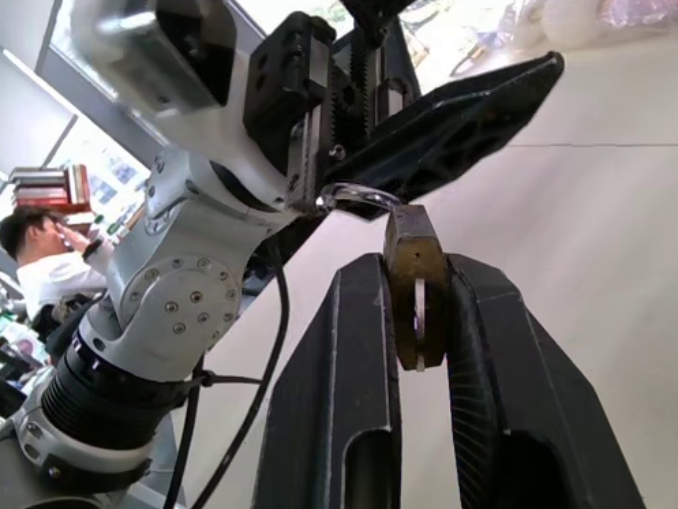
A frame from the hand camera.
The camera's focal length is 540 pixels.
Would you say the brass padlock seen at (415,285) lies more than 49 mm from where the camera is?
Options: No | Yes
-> Yes
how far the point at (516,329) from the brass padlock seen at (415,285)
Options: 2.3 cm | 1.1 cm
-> 2.3 cm
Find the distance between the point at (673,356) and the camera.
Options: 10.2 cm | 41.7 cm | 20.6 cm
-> 20.6 cm
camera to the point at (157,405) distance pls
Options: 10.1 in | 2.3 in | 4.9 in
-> 10.1 in
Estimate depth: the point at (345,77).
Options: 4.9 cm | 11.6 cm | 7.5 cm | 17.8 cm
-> 17.8 cm
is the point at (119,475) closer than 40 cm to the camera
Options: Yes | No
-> Yes
